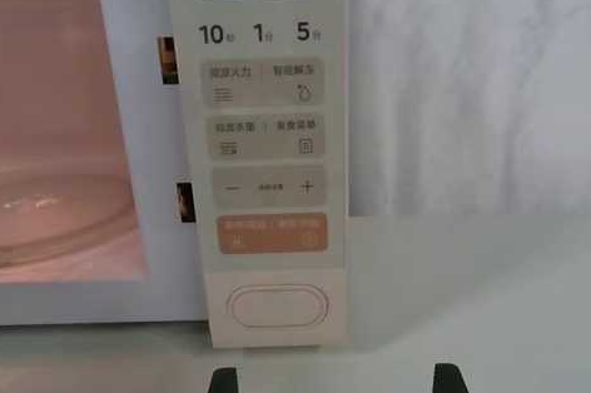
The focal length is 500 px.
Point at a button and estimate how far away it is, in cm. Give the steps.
Location: (258, 307)
Opposite edges: (228, 308), (327, 305)
Apparent size = √((327 - 228)² + (308 - 305)²) = 99 px
Physical size ≈ 5.6 cm
Depth = focal length × physical size / apparent size = 500 × 5.6 / 99 = 28.3 cm
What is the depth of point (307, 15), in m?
0.221
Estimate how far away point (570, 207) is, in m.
0.580
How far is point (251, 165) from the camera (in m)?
0.247
